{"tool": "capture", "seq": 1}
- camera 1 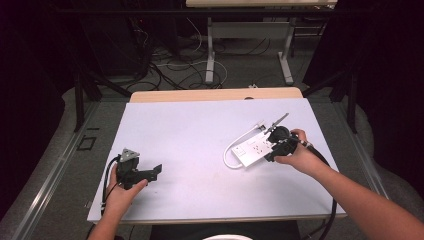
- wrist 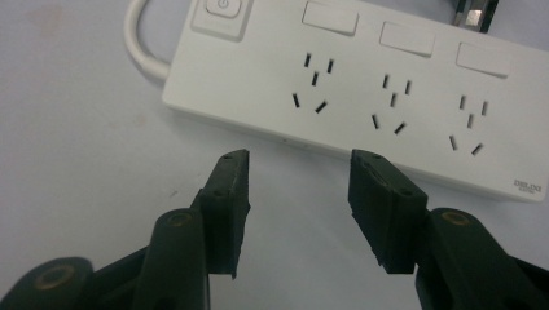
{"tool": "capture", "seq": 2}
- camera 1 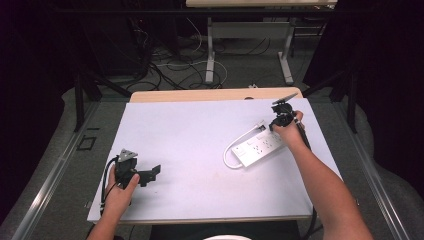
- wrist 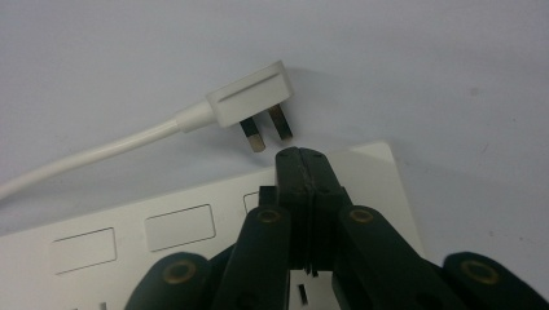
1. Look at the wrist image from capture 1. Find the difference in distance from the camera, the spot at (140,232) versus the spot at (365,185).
7.9 cm
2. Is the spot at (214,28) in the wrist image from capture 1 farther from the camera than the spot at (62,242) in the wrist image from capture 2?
yes
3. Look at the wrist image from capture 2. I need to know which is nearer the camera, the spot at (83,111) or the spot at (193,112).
the spot at (193,112)
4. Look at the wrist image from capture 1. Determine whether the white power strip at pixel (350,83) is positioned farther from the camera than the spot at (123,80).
no
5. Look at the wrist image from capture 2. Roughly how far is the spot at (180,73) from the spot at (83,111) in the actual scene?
6.1 cm
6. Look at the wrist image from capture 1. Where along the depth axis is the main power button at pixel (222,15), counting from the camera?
15.2 cm
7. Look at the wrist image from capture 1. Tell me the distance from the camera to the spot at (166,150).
17.2 cm
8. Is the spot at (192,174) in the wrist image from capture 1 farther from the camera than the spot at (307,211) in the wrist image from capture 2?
yes
